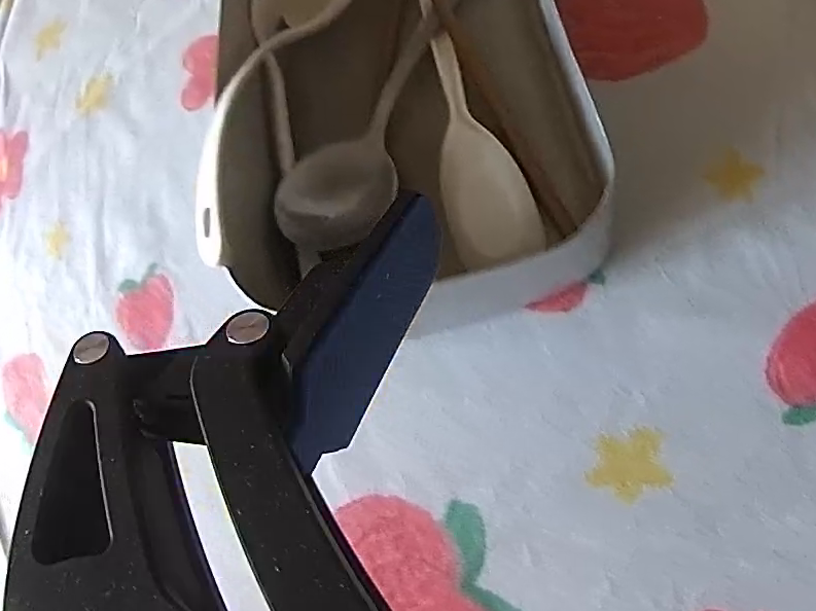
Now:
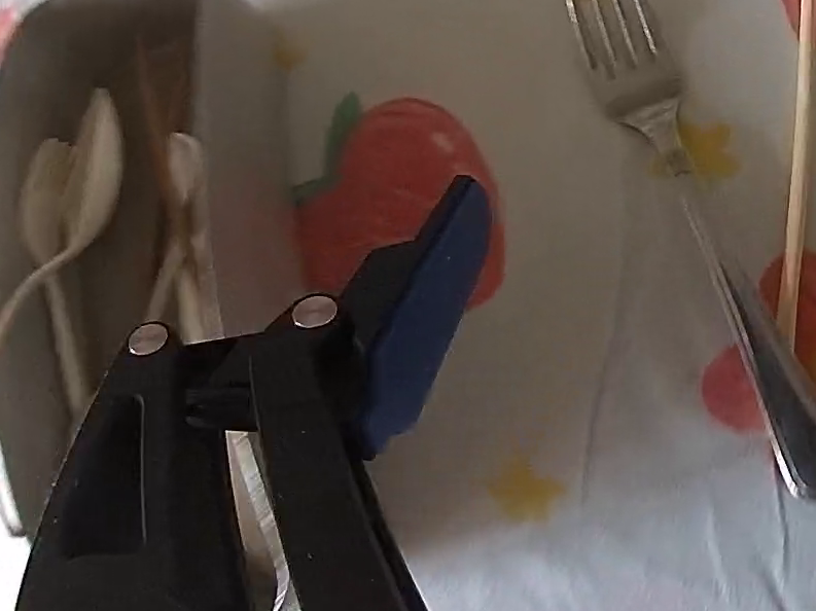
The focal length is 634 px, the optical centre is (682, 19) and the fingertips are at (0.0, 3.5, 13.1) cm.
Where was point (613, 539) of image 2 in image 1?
[800, 212]
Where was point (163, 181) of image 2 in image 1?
out of view
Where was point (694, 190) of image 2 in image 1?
out of view
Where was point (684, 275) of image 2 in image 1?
out of view
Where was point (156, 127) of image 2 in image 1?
out of view
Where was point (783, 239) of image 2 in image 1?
out of view
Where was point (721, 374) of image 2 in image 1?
out of view
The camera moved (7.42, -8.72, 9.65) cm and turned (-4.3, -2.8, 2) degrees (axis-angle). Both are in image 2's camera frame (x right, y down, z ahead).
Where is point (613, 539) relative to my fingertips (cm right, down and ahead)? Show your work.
In image 1: (800, 212)
Lens distortion: too large to triangulate
Depth by eye ≈ 12.6 cm
Right of the camera ≈ -1.8 cm
Down from the camera ≈ 13.9 cm
From the fingertips = (right, down, depth) - fingertips = (-1.8, 13.9, 12.6) - (0.0, 3.5, 13.1) = (-1.8, 10.4, -0.5) cm
Would closing now pinch that exact spot? no
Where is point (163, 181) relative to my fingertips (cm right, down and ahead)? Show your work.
In image 1: out of view, so can't triangulate
Depth by eye ≈ 15.6 cm
Right of the camera ≈ -17.7 cm
Down from the camera ≈ 5.5 cm
From the fingertips = (right, down, depth) - fingertips = (-17.7, 5.5, 15.6) - (0.0, 3.5, 13.1) = (-17.7, 2.0, 2.5) cm
Would closing now pinch that exact spot? no
